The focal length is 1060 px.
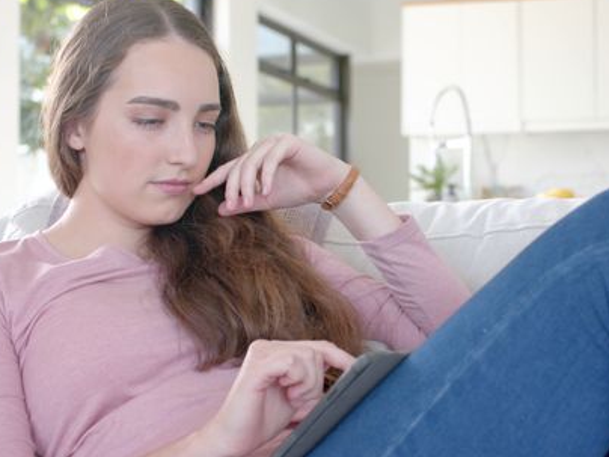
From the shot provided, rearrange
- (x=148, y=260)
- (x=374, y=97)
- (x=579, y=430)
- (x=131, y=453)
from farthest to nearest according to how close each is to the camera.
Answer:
(x=374, y=97) > (x=148, y=260) > (x=131, y=453) > (x=579, y=430)

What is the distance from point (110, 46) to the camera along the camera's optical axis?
4.57ft

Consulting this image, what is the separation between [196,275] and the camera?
1404mm

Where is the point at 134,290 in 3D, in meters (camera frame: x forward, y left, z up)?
(1.39, 0.22, -0.08)

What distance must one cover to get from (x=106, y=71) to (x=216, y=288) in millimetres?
315

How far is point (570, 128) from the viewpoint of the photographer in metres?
6.57

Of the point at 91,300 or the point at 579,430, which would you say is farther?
the point at 91,300

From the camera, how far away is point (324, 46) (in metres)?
8.99

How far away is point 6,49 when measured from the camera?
15.1 ft

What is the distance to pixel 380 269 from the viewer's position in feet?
4.84

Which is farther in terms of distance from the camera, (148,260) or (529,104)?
(529,104)

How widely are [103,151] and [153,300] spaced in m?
0.21

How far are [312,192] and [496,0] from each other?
5417 millimetres

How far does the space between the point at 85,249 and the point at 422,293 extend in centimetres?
46

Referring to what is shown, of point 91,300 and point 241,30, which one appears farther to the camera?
point 241,30

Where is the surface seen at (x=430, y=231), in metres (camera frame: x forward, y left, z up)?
(1.68, -0.20, 0.00)

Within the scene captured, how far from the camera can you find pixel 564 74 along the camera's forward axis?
6556mm

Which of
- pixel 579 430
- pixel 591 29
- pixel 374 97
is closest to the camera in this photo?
pixel 579 430

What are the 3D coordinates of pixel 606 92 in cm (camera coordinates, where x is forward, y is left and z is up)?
(649, -188, 85)

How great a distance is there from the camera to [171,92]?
4.45 feet

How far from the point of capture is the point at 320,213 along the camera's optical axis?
1.70 m

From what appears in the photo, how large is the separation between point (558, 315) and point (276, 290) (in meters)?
0.54

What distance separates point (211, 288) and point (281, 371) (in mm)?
426
